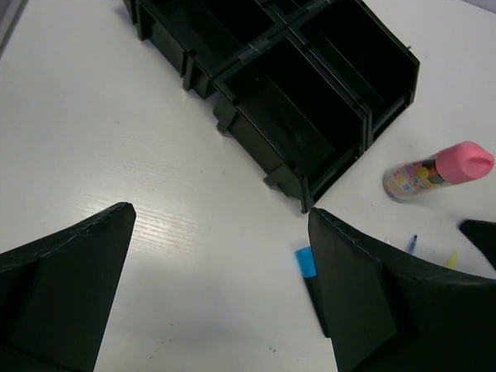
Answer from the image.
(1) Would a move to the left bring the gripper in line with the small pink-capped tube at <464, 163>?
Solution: no
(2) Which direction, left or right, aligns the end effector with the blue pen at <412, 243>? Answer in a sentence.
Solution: Measured against the claw, the blue pen at <412, 243> lies right.
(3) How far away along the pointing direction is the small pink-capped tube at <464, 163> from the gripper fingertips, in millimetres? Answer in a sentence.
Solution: Ignoring sideways offset, the small pink-capped tube at <464, 163> is ahead of the fingertips along the gripper's pointing direction by 139 mm.
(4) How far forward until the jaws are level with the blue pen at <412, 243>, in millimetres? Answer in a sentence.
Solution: Along the tool axis, the blue pen at <412, 243> sits beyond the tool tip by 126 mm.
